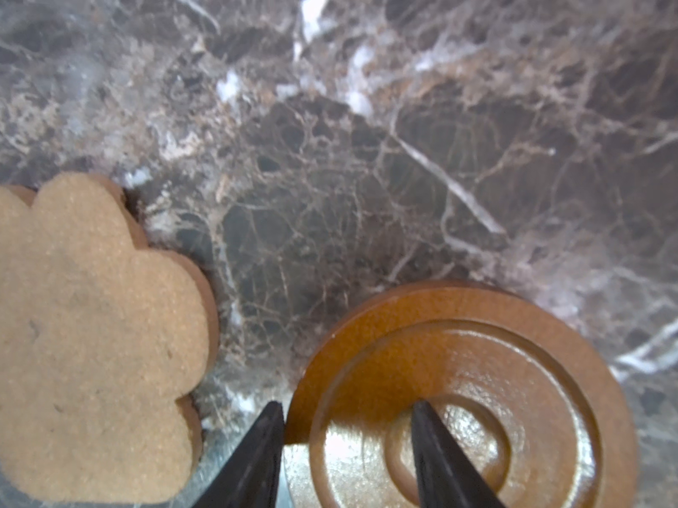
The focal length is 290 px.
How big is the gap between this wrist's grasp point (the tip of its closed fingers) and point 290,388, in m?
0.023

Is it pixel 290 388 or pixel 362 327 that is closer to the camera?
pixel 362 327

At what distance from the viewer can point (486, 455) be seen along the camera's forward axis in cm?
8.9

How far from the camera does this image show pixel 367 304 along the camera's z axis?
9.0 cm

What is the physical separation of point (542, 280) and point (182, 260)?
121 millimetres

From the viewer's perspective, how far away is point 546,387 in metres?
0.082

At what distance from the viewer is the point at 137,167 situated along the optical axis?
10.4cm

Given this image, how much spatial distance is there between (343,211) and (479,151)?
4.6 centimetres

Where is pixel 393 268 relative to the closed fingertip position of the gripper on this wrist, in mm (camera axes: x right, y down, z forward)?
(17, -46, 2)

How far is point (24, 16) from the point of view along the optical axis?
0.103 meters

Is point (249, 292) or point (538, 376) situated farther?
point (249, 292)

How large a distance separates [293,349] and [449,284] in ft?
0.193

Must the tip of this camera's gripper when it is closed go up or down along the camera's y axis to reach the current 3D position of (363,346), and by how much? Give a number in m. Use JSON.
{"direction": "up", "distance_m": 0.024}

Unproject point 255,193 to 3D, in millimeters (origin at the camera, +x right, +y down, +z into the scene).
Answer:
(-29, -20, 100)

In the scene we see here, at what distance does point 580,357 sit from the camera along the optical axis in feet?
0.260

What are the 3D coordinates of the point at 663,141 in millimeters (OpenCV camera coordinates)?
(95, -31, 82)

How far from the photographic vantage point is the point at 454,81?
0.087m

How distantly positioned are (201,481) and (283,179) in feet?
0.391

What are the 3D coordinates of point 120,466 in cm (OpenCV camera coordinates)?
(-8.6, 7.9, 11.5)

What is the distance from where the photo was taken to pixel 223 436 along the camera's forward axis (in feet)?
0.374

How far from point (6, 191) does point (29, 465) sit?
0.105 meters

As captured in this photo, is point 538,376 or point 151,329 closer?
point 538,376

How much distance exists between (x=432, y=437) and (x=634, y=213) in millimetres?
87

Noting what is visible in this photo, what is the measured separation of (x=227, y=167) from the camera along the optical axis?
0.328ft

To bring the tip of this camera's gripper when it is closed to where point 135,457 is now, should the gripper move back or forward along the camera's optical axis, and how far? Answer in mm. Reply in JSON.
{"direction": "forward", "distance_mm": 19}
